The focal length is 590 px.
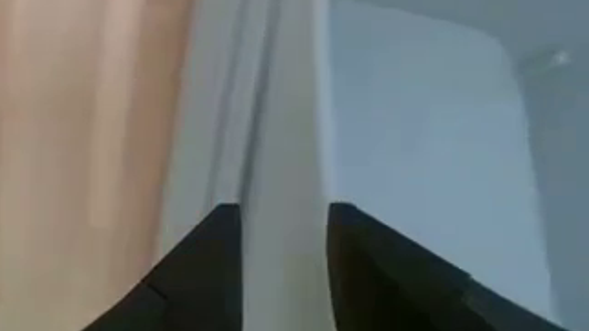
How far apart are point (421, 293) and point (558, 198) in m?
0.21

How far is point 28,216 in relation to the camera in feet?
0.62

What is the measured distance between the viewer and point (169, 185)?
20.6 cm

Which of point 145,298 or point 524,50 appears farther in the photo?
point 524,50

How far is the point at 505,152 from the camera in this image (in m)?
0.27

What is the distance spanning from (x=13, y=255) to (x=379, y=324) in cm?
15.2

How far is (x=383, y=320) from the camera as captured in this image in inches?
3.10

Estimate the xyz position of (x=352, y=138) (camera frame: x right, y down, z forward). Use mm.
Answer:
(21, -11, 232)

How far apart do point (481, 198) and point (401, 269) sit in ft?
0.62

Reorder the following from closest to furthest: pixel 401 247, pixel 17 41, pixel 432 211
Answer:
pixel 401 247, pixel 17 41, pixel 432 211

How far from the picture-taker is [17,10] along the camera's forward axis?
179 millimetres

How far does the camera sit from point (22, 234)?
190mm

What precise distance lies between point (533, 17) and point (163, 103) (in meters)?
0.15

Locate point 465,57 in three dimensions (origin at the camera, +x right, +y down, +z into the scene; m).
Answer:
(0.071, -0.046, 0.258)

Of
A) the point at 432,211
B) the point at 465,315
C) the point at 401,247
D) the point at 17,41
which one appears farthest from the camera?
the point at 432,211

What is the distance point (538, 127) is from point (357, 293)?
0.687 feet

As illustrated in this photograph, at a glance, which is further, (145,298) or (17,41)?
(17,41)

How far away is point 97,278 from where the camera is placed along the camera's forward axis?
20.4cm

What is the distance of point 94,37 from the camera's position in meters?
0.19

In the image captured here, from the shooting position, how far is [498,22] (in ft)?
0.84

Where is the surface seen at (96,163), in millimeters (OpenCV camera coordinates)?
(-69, -1, 198)

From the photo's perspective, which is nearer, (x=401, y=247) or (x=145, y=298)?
(x=145, y=298)

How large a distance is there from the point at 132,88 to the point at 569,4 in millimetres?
172
